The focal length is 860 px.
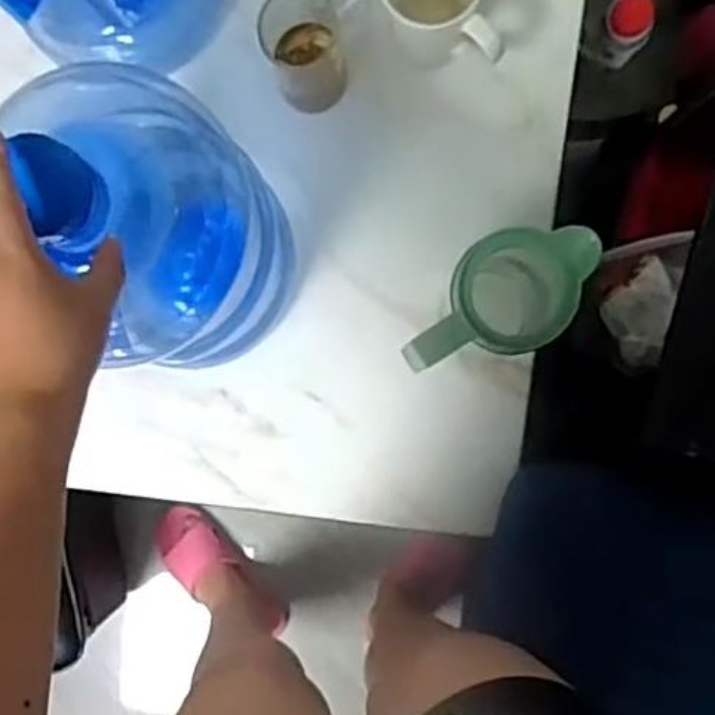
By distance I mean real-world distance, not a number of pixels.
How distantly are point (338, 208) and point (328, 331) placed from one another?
113 mm

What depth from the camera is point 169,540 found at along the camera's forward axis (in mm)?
1277

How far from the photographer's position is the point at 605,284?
0.858 m

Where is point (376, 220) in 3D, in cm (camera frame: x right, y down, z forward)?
(1.4, -12.1, 82.5)

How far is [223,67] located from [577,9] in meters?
0.317

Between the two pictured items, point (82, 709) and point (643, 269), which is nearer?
point (643, 269)

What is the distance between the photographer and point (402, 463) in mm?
843

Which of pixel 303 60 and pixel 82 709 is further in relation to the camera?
pixel 82 709

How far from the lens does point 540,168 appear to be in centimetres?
82.2

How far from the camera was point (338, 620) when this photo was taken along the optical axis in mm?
1278

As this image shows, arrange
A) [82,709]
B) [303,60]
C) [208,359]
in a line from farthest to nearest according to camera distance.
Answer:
[82,709], [303,60], [208,359]

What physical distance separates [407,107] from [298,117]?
0.322 ft

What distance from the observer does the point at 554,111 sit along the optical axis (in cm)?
81.6

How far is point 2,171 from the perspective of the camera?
1.447 feet

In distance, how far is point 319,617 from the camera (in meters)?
1.279

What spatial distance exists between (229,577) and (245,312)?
57.7cm

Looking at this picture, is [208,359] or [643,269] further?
[643,269]

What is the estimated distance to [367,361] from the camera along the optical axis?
837 millimetres

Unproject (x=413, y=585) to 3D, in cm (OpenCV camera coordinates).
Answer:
(7.9, 34.2, 124.2)

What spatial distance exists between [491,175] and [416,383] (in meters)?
0.200

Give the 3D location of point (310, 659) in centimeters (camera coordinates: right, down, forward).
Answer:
(-7.4, 46.6, 126.0)

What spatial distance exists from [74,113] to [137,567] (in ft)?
2.907

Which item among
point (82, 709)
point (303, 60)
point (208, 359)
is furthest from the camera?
point (82, 709)
